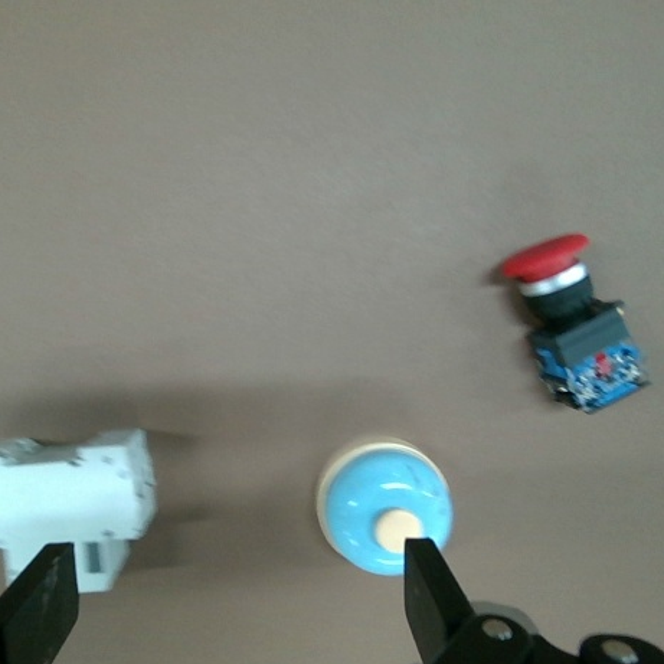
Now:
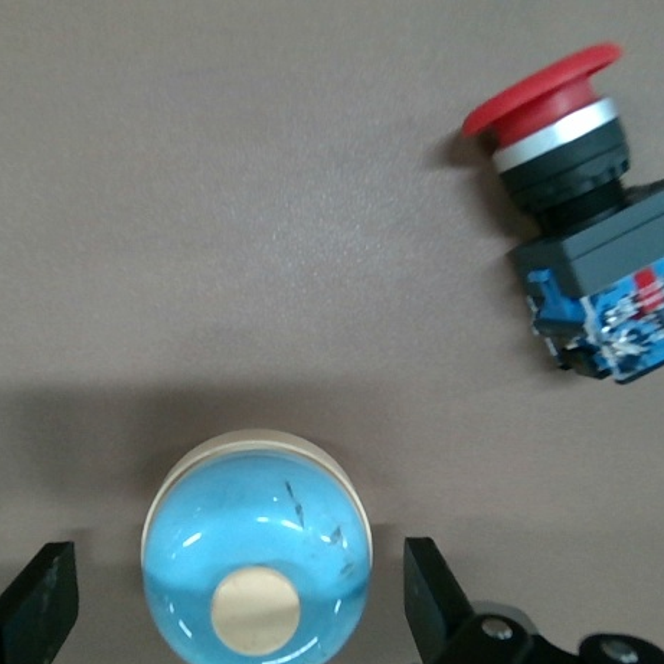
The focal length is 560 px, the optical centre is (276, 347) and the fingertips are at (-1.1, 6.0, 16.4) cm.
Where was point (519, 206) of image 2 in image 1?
[533, 314]
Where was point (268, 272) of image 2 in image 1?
[388, 345]
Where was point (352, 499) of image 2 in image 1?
[440, 475]
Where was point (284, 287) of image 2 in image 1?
[397, 353]
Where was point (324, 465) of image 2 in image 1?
[422, 457]
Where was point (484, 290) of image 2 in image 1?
[512, 355]
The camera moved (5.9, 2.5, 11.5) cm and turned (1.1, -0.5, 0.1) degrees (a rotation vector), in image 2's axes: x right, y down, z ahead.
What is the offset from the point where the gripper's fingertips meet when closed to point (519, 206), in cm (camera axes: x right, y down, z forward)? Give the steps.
Same point in image 1: (533, 314)
Lens distortion: small
Without the rotation = (533, 314) rotated by (-1.1, 0.5, -0.1) degrees = (539, 324)
Parallax in y = 324 - 206 = 118 px
Pixels from centre = 324 - 347 = -23 px
Depth = (focal length * move down - pixels from centre * move ahead) / parallax = (560 * 2.5 - (-23) * 11.5) / 118 = (1400 - (-264.5)) / 118 = 1664.5 / 118 = 14.1 cm
Right of the camera = (x - centre x) * depth / focal length = (519 - 276) * 14.1 / 560 = 6.1 cm
Down from the camera = (y - centre y) * depth / focal length = (206 - 347) * 14.1 / 560 = -3.6 cm
From the fingertips = (right, down, depth) - fingertips = (6.1, -3.6, 14.1) - (-1.1, 6.0, 16.4) = (7.2, -9.6, -2.3) cm
If I closed now, would that point be between the fingertips? no
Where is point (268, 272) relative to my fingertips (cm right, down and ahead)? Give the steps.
Same point in image 1: (388, 345)
Lens distortion: small
Without the rotation = (388, 345) rotated by (-1.1, 0.5, -0.1) degrees = (393, 356)
Parallax in x = 393 - 268 = 125 px
Pixels from centre = 393 - 276 = 117 px
Depth = (focal length * move right - pixels from centre * move ahead) / parallax = (560 * 5.9 - 117 * 11.5) / 125 = (3304 - 1345.5) / 125 = 1958.5 / 125 = 15.7 cm
Right of the camera = (x - centre x) * depth / focal length = (268 - 276) * 15.7 / 560 = -0.2 cm
Down from the camera = (y - centre y) * depth / focal length = (272 - 347) * 15.7 / 560 = -2.1 cm
From the fingertips = (right, down, depth) - fingertips = (-0.2, -2.1, 15.7) - (-1.1, 6.0, 16.4) = (0.9, -8.1, -0.7) cm
If I closed now, would that point be between the fingertips? no
